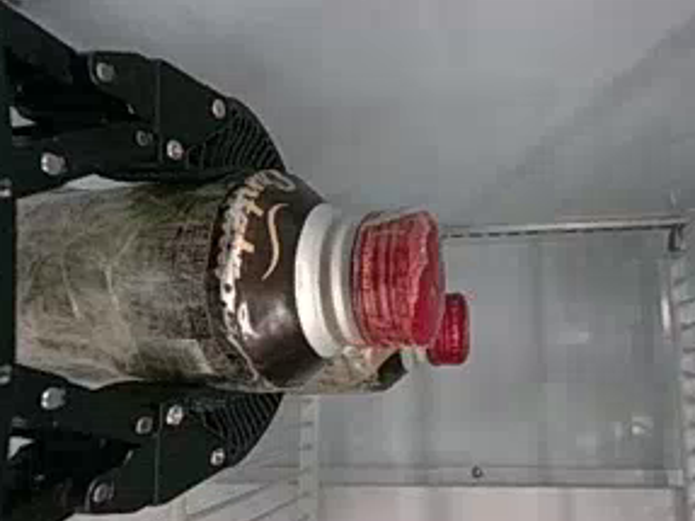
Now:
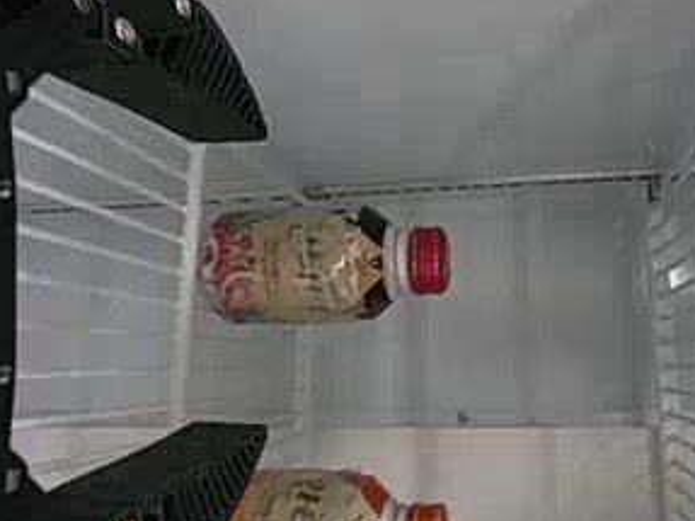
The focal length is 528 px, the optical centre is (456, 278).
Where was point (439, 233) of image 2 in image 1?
[459, 301]
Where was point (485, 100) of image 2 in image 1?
[507, 158]
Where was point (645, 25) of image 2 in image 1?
[683, 92]
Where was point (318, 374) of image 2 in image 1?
[325, 427]
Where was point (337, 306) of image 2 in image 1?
[349, 380]
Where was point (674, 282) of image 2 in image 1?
out of view
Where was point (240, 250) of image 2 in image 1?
hidden
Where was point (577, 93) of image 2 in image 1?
[604, 152]
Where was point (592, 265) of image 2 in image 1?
[611, 315]
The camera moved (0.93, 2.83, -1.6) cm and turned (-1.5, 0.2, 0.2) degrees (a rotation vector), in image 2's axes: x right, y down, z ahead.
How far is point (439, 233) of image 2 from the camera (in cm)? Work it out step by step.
Match in image 1: (459, 301)
Lens distortion: small
With the camera's turn undone = (459, 301) rotated by (1.5, -0.2, -0.2) degrees = (457, 287)
Shift in y = 287 − 233 = 54 px
Pixels from centre = 287 − 278 = 9 px
Depth = (focal length × move down − pixels from centre × move ahead) / shift = (528 × 2.83 − 9 × (-1.6)) / 54 = (1494.24 − (-14.4)) / 54 = 1508.64 / 54 = 27.9 cm
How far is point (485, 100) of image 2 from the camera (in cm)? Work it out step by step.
Match in image 1: (507, 158)
Lens distortion: small
With the camera's turn undone = (507, 158) rotated by (1.5, -0.2, -0.2) degrees = (505, 143)
Shift in y = 143 − 100 = 43 px
Pixels from centre = 143 − 278 = -135 px
Depth = (focal length × move down − pixels from centre × move ahead) / shift = (528 × 2.83 − (-135) × (-1.6)) / 43 = (1494.24 − 216) / 43 = 1278.24 / 43 = 29.7 cm
